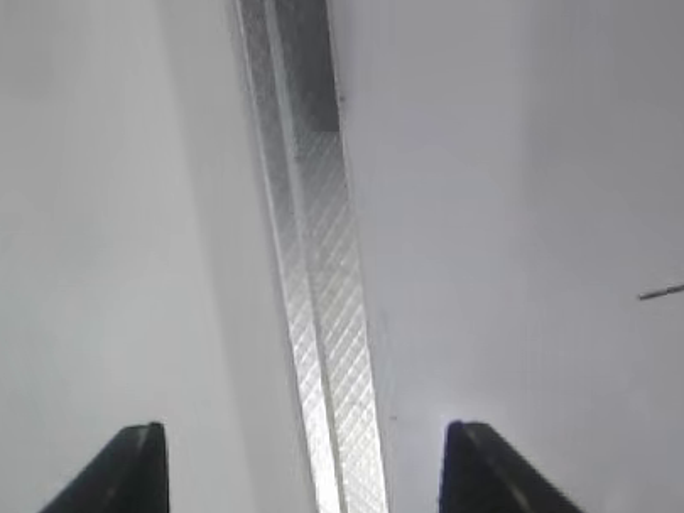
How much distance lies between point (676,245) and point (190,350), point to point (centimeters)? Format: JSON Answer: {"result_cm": 12.6}
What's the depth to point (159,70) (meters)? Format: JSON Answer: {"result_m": 0.188}
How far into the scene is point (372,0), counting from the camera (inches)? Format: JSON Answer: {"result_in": 7.2}
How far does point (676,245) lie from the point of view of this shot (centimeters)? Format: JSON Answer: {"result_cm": 21.4}
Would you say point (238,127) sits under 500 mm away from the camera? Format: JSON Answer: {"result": true}
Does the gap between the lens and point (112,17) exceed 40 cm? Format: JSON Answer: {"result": false}
